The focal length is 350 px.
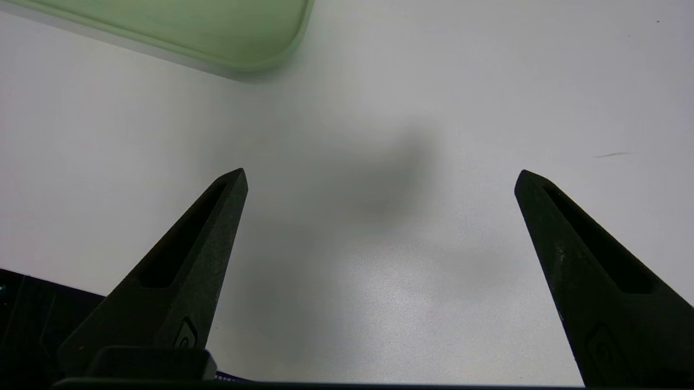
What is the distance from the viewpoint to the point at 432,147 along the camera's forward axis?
0.208 m

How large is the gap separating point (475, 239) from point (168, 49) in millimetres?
210

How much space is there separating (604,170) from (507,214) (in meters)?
0.067

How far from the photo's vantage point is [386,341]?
206 millimetres

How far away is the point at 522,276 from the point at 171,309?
0.201m

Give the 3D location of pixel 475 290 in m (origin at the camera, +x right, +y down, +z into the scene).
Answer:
(0.074, 0.055, 0.209)

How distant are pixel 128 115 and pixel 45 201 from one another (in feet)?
0.220

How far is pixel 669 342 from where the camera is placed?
2.39 inches

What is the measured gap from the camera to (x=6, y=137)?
0.197m

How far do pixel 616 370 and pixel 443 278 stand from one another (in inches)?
5.55

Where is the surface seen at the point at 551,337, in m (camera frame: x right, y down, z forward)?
(0.122, 0.085, 0.211)

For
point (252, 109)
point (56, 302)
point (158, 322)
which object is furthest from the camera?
point (56, 302)

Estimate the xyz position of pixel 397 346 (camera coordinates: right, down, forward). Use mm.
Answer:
(28, 88, 206)

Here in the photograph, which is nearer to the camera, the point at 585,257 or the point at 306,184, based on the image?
the point at 585,257

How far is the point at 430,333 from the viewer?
0.680 ft

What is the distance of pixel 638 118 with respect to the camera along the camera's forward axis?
214 mm

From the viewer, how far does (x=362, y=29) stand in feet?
0.677

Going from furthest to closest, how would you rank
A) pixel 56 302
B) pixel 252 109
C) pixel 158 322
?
pixel 56 302, pixel 252 109, pixel 158 322

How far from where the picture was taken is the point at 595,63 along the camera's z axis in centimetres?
21.3

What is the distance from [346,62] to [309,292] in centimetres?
13.6

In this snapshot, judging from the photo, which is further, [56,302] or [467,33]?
[56,302]

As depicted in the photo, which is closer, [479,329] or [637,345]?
[637,345]

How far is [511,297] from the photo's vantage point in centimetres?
21.0
